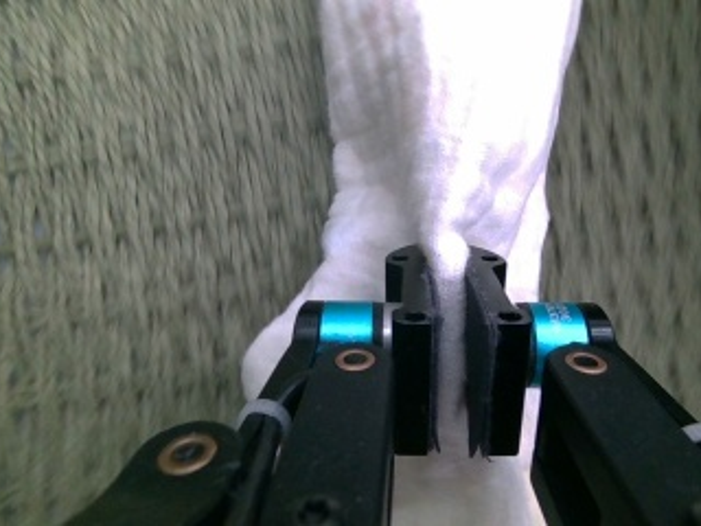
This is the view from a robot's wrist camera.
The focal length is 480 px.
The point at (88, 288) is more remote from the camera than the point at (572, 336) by 6 centimetres.
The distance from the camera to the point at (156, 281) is 14 centimetres.
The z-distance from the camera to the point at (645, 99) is 14 centimetres.
